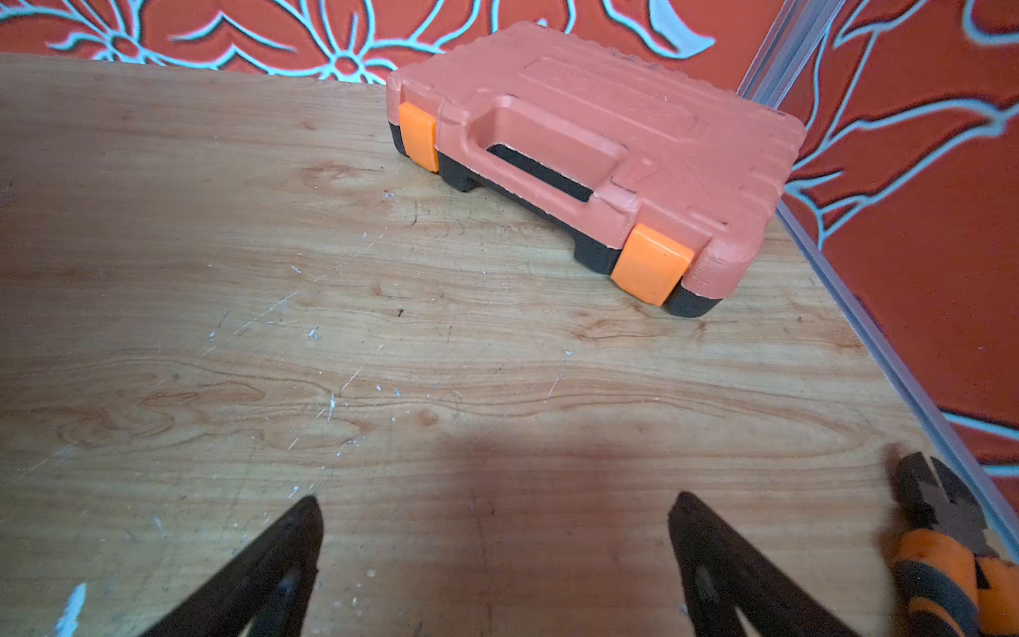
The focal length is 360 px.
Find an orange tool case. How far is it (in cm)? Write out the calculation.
Position in the image: (635, 153)
Edge pixels: (389, 76), (765, 228)
Size in the image = sqrt((765 - 389)**2 + (228 - 76)**2) = 406 px
Actual size ~ 26.5 cm
Depth = focal length * actual size / size in the image = 360 * 26.5 / 406 = 23.5 cm
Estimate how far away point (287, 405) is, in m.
0.174
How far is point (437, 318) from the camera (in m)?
0.210
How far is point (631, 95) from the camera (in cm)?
27.7
